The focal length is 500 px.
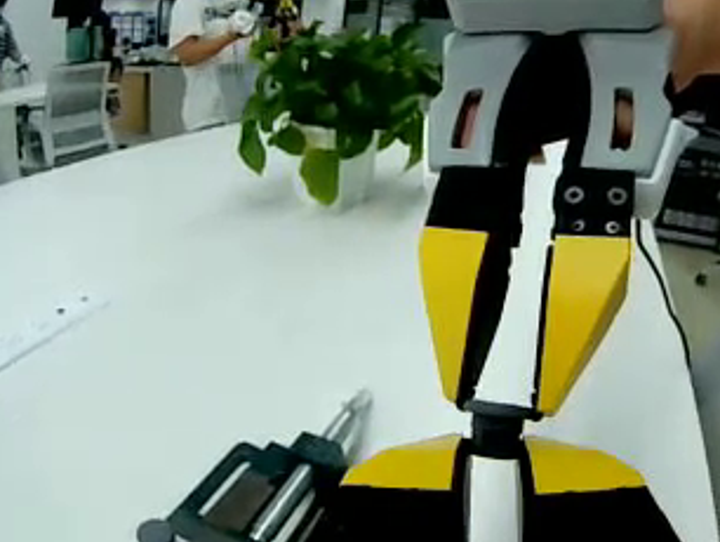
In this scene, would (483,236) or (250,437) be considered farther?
(250,437)

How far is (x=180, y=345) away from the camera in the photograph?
0.439 metres

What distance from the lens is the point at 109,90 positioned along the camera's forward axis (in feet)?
9.406

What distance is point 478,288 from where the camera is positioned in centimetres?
12.9

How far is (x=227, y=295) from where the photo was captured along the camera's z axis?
1.734ft

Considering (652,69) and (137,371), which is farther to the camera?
(137,371)

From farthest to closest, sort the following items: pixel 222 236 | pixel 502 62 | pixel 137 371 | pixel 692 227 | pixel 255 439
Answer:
1. pixel 692 227
2. pixel 222 236
3. pixel 137 371
4. pixel 255 439
5. pixel 502 62

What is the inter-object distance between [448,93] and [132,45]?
680.3 cm

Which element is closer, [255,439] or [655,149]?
[655,149]

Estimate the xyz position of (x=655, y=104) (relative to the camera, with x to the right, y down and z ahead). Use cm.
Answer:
(8.7, -5.0, 12.4)

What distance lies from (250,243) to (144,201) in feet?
0.906

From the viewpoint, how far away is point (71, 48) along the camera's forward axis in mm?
3231

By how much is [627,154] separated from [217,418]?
331 mm

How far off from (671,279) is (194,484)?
2.501m

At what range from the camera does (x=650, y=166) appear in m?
0.118

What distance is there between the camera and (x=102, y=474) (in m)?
0.290

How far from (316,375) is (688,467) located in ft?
0.993

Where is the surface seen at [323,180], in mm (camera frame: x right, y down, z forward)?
(-57, -133, 736)

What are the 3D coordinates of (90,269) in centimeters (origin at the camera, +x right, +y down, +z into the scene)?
(-34.0, 0.6, 55.7)

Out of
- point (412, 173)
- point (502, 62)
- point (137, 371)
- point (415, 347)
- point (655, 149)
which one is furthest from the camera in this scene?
point (412, 173)

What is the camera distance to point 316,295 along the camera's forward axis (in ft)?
1.765

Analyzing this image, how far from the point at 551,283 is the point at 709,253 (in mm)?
3087

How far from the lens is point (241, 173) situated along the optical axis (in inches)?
38.66
